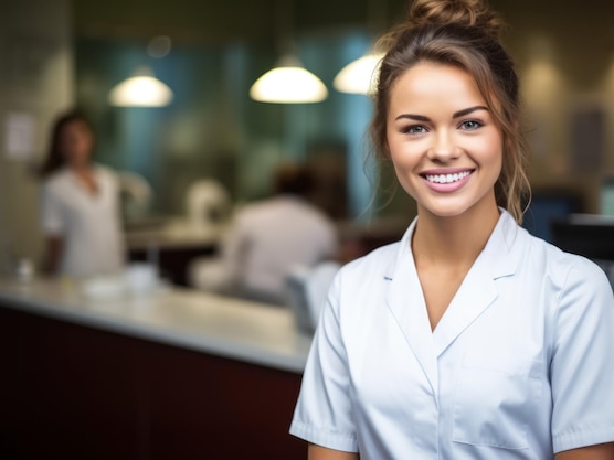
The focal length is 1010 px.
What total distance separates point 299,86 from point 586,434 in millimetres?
4068

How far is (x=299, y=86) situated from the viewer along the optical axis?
5.55 m

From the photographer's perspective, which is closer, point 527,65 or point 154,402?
point 154,402

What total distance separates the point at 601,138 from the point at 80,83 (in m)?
3.84

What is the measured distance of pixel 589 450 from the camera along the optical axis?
169cm

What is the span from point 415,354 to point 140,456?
208cm

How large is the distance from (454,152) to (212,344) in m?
1.73

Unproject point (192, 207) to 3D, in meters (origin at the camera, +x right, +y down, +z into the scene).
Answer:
(-0.93, -0.18, 8.17)

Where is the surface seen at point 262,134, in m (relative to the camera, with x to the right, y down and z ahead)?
(-0.40, -0.87, 9.10)

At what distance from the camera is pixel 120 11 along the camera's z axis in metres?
7.79

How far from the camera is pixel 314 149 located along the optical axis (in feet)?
29.3

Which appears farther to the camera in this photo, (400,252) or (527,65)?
(527,65)

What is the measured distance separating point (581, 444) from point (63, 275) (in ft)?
13.7

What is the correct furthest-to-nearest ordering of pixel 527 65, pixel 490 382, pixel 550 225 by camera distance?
pixel 527 65 > pixel 550 225 > pixel 490 382

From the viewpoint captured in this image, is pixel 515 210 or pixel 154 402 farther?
pixel 154 402

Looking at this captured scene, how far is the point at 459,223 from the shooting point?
1852 millimetres

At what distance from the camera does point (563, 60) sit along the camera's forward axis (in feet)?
21.4

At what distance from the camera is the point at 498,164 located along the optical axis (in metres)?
1.77

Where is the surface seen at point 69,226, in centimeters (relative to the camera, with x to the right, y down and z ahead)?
(-131, -2, 556)

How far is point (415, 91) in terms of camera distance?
5.77 feet

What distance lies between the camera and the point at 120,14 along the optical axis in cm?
779

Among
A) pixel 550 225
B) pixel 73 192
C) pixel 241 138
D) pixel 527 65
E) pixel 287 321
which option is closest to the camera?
pixel 550 225

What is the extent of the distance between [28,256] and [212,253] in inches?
71.1
